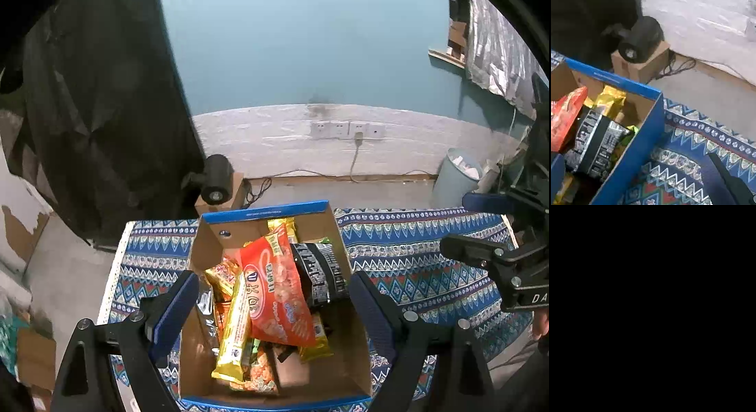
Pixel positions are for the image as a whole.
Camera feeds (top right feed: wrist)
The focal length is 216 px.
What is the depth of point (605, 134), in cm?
28.1
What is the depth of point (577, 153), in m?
0.26
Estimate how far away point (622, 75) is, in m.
1.00
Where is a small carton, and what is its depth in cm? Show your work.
Location: (650, 69)
Edge pixels: (614, 70), (669, 59)
Apparent span = √((669 - 614)² + (70 - 59)²) = 56 px
Actual span ≈ 27.0 cm
Depth = focal length × actual span / apparent span = 216 × 27.0 / 56 = 104.1 cm
